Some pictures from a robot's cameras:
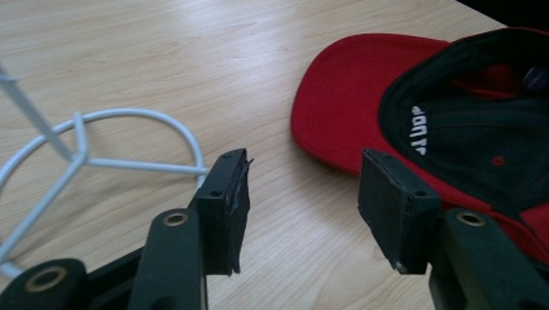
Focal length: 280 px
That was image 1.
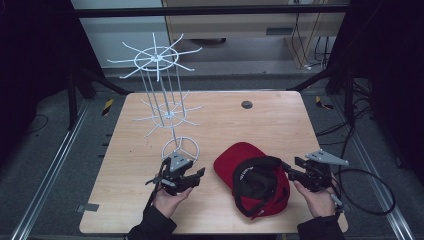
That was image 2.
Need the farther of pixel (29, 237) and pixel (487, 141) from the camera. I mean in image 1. Pixel (487, 141) is further.
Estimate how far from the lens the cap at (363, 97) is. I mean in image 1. Roughly 25.4 cm.
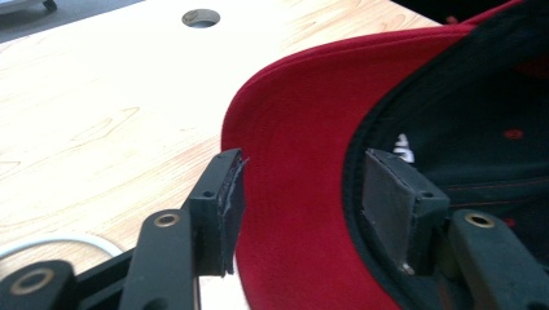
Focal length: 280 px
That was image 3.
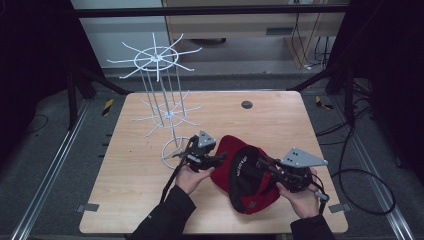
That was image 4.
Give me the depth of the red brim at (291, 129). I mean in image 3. That's 15.1 cm.
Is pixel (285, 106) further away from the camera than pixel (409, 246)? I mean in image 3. yes
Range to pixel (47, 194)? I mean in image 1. Depth: 17.5 cm.
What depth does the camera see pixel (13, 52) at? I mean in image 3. That's 30.5 cm.
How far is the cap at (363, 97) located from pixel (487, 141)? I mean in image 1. roughly 10.3 cm
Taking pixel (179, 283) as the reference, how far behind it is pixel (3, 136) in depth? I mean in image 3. The gap is 18.8 cm.
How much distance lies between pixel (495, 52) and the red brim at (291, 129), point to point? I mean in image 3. Estimated: 9.3 cm.
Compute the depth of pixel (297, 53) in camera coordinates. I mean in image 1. It's 30.6 cm away.
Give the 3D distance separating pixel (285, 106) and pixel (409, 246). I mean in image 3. Best guess: 9.0 cm.
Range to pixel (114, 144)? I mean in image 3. It's 23.8 cm away.
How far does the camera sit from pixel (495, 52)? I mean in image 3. I'd say 11.3 cm.
